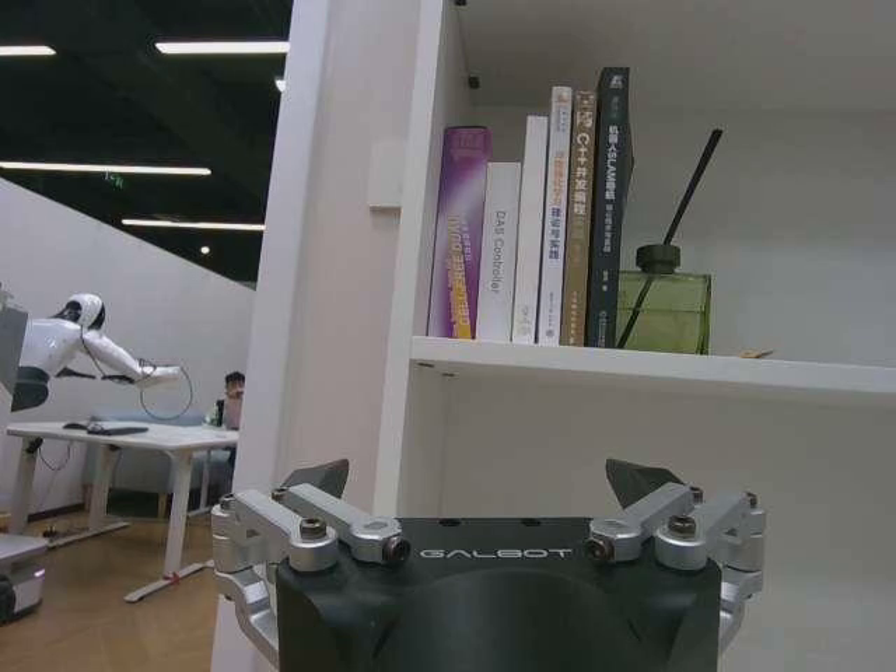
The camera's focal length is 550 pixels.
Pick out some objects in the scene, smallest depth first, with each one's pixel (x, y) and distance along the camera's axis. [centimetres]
- black book: [613, 160], 46.9 cm
- white book: [555, 213], 47.0 cm
- brown book: [584, 118], 47.6 cm
- white book: [534, 168], 47.7 cm
- white book: [501, 200], 48.4 cm
- purple book: [466, 151], 49.3 cm
- green glass diffuser bottle: [661, 308], 50.8 cm
- white humanoid robot: [51, 343], 234.4 cm
- white desk: [179, 444], 274.2 cm

